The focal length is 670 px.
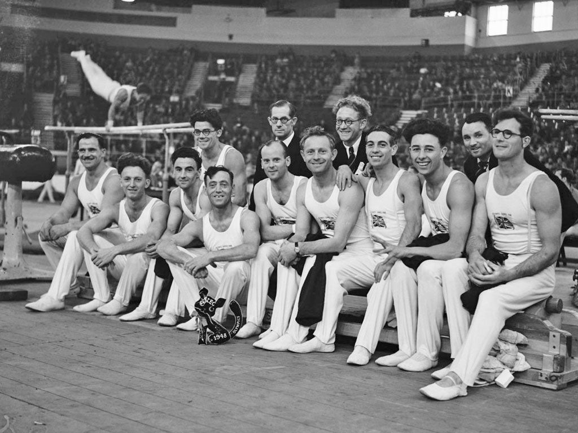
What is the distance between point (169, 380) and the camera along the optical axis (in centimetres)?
346

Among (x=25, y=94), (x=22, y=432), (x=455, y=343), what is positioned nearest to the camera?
(x=22, y=432)

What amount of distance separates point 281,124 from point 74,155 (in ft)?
57.4

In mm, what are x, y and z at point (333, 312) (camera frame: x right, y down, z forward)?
(285, 615, 4285)

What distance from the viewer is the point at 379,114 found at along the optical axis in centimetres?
2338

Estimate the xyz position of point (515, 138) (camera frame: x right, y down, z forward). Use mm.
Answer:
(1254, -430, 3691)

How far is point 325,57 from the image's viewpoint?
26.5m

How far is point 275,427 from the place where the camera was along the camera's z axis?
2.75m

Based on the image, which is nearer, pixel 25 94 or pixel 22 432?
pixel 22 432

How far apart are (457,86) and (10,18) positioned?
586 inches

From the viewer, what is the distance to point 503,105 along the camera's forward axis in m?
21.2

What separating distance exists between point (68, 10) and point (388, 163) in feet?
77.1

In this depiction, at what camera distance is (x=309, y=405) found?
309 centimetres

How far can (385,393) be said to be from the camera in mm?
3346

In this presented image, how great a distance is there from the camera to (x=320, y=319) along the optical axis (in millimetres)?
4289

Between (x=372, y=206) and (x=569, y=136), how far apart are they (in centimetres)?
1435

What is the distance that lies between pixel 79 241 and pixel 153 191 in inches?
283

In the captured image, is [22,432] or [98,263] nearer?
[22,432]

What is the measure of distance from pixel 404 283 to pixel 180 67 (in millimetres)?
23700

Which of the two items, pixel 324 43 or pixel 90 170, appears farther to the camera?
pixel 324 43

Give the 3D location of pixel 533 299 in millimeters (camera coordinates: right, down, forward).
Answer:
(1354, 461, 3689)

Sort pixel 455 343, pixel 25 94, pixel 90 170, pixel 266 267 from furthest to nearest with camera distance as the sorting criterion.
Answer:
1. pixel 25 94
2. pixel 90 170
3. pixel 266 267
4. pixel 455 343

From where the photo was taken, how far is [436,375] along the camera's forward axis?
3549 mm
